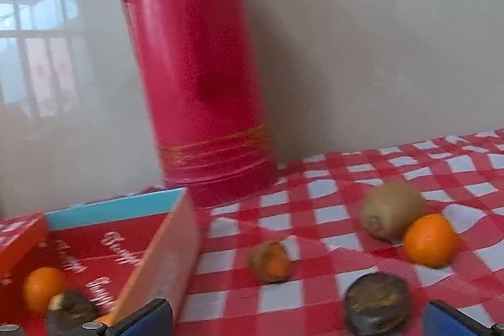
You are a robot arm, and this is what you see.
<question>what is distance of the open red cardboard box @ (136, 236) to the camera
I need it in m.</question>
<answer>0.346 meters</answer>
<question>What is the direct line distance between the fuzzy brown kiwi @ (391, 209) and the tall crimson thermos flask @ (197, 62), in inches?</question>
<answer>9.7 inches</answer>
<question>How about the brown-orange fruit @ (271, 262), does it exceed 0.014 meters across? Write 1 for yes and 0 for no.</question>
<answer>1</answer>
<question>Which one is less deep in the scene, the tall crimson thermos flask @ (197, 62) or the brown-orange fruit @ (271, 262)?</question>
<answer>the brown-orange fruit</answer>
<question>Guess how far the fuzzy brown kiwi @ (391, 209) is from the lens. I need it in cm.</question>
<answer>28.9 centimeters</answer>
